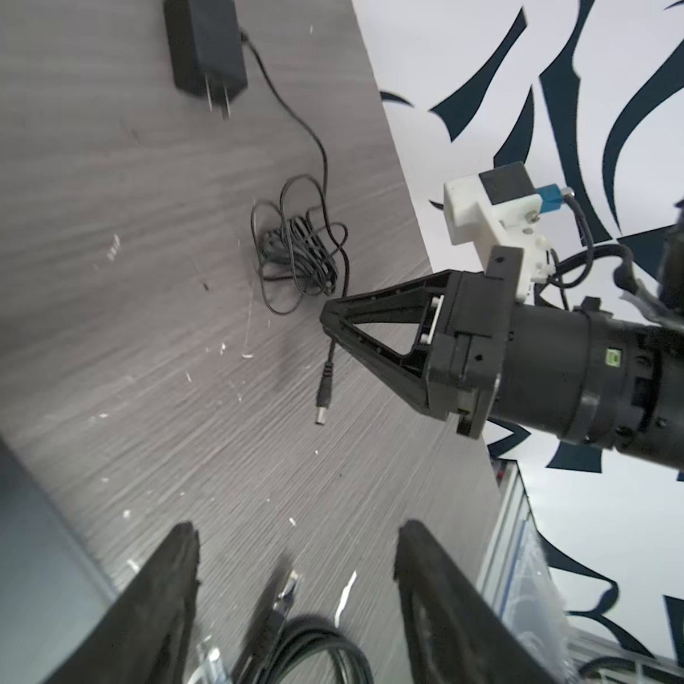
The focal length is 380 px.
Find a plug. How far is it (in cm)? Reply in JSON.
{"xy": [203, 24], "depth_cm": 20.4}
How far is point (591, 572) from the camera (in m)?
0.520
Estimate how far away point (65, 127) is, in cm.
17.1
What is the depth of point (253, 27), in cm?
27.3
